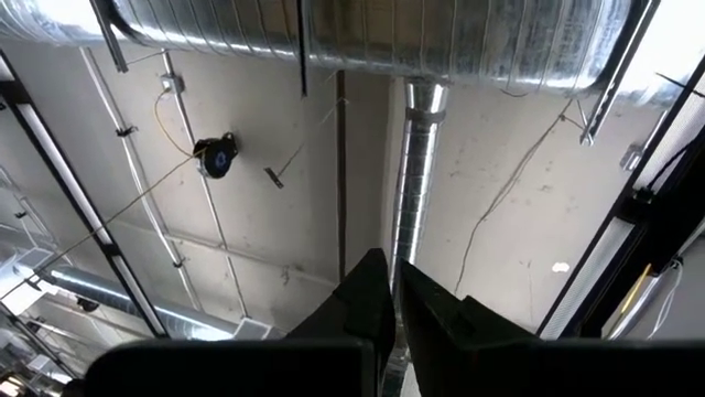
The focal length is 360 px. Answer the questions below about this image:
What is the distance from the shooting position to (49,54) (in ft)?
10.141

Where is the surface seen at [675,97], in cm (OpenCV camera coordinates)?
(129.3, -42.1, 142.5)

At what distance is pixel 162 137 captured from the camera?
3292 mm

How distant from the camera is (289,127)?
2.773 meters

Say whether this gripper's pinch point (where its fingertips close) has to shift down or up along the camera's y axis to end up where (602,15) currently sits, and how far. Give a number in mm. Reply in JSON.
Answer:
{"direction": "up", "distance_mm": 699}

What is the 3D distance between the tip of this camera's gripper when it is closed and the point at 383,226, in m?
2.928

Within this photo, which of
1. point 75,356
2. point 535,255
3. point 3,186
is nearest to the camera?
point 535,255

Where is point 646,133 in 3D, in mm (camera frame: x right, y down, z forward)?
(1664, -389, 2019)

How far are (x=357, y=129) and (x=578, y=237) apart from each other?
177.3 centimetres

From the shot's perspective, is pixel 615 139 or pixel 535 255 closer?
pixel 615 139

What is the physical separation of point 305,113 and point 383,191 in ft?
2.762

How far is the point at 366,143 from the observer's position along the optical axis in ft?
8.586

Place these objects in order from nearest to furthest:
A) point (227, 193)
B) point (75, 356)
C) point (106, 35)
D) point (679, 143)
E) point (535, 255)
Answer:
point (679, 143)
point (106, 35)
point (535, 255)
point (227, 193)
point (75, 356)

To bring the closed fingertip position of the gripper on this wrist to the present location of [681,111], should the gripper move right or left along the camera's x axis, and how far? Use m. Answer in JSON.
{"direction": "right", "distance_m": 1.022}

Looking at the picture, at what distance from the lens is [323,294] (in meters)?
3.865

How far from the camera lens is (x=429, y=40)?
5.239ft

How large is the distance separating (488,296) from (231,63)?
9.255 feet

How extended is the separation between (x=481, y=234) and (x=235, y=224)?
7.873 ft

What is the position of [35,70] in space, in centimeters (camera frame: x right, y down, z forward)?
(-294.4, -121.4, 325.0)

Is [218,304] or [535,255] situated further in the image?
[218,304]

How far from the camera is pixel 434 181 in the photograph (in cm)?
265.5

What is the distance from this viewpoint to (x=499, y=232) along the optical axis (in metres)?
2.730

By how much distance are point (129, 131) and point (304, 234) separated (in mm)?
1930

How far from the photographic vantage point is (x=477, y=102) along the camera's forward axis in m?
2.224

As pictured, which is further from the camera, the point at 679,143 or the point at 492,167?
the point at 492,167

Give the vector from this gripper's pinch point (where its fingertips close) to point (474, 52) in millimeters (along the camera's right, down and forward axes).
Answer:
(500, -661, 1414)

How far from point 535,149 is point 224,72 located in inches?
89.97
